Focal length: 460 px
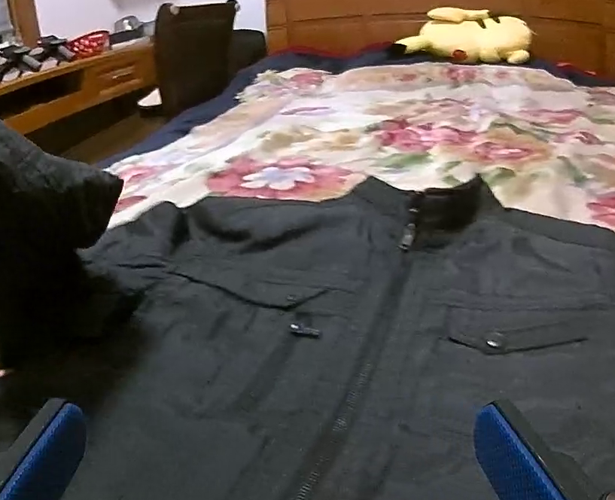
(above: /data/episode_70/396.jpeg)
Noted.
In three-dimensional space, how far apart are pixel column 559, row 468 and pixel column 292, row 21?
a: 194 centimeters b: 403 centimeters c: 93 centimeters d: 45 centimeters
a
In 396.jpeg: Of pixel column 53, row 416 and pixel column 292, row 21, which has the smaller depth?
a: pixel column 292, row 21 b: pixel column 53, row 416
b
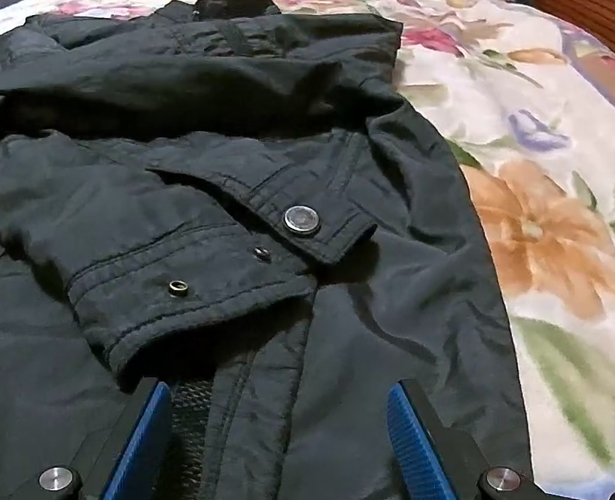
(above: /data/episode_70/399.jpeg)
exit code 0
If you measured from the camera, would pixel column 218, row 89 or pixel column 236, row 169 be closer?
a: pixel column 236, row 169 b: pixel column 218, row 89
a
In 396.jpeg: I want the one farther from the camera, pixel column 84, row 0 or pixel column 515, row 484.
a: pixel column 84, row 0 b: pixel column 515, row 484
a
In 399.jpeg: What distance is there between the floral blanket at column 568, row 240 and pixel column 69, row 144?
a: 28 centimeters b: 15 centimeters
a
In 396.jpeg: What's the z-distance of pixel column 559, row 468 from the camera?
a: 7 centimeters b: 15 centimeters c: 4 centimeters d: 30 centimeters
a
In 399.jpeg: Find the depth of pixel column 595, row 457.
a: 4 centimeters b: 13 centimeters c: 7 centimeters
b
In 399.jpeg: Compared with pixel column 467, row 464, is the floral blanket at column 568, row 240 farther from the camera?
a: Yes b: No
a
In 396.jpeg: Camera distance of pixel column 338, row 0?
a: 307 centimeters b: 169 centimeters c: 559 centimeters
b
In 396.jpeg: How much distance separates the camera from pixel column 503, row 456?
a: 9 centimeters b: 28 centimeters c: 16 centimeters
a
